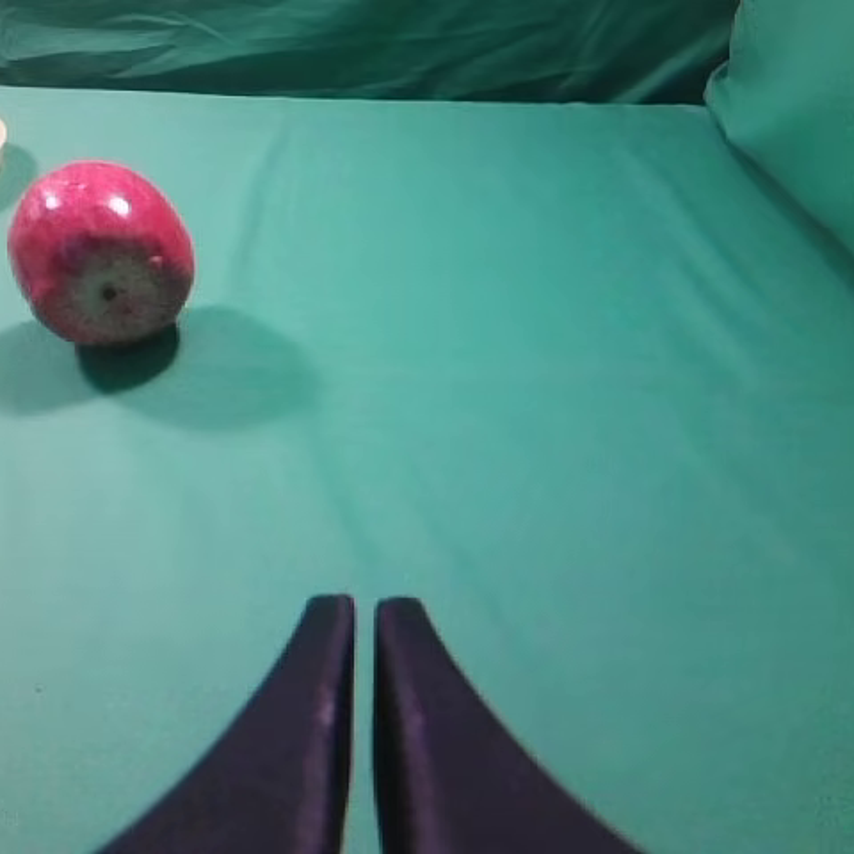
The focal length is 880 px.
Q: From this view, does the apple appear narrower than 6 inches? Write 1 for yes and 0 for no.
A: 1
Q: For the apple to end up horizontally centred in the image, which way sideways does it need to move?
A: right
